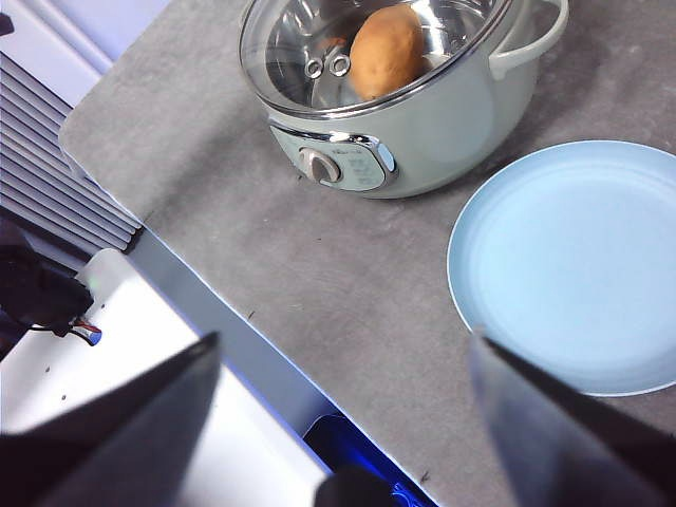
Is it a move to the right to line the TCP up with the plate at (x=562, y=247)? Yes
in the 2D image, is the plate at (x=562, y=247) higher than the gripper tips Yes.
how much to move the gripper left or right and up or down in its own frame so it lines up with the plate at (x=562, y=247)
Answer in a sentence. You'd move 17.0 cm right and 6.0 cm down.
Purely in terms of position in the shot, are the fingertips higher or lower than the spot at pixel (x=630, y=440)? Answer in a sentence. In the shot, the fingertips appear higher than the spot at pixel (x=630, y=440).
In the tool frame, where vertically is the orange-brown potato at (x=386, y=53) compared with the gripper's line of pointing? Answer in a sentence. Move 8.3 cm up.
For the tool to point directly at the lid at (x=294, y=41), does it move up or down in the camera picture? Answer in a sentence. It's up.
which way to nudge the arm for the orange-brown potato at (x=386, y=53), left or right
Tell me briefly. right
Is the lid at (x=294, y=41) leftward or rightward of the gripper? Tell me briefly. left
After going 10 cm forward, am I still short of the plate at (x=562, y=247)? Yes
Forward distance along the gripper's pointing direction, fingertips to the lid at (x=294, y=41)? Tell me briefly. Looks like 39.0 cm.
